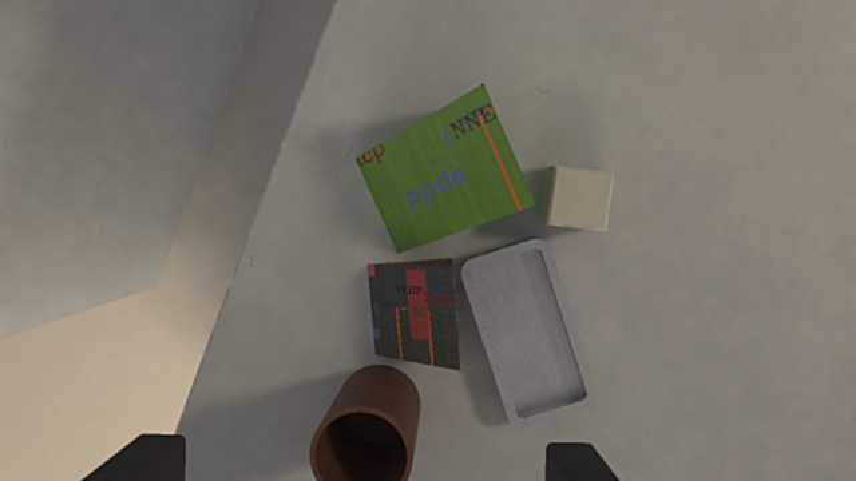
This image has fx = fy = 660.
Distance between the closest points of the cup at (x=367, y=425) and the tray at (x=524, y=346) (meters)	0.044 meters
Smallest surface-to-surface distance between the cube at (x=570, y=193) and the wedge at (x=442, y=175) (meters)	0.012 meters
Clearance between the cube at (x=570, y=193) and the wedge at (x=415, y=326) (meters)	0.052 meters
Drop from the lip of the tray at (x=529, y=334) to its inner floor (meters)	0.008 meters
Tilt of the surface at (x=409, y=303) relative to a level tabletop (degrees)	42 deg
